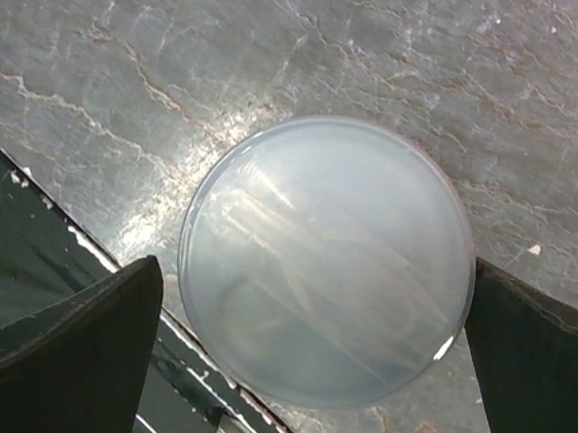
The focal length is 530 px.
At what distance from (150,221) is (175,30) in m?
0.08

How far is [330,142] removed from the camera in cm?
12.7

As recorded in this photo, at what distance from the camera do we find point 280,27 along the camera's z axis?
21.7 cm

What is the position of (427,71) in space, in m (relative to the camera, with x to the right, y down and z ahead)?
(0.057, -0.059, 0.212)

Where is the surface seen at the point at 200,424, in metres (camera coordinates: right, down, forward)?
(-0.037, 0.087, 0.221)

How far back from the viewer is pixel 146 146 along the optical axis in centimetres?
22.2

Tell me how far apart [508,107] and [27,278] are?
21.2cm

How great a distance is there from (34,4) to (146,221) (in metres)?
0.10

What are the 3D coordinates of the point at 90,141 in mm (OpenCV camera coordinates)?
(-83, -32, 224)

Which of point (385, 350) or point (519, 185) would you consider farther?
point (519, 185)

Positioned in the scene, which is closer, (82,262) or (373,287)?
(373,287)

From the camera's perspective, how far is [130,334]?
0.417 feet

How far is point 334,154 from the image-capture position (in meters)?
0.13

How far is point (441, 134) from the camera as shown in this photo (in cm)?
21.2

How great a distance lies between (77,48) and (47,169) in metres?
0.05

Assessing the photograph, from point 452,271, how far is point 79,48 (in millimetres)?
182

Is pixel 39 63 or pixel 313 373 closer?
pixel 313 373

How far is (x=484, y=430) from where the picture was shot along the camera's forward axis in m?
0.21

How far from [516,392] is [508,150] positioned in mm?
128

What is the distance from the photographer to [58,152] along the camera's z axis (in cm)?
22.5

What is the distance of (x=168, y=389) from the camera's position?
0.22 metres
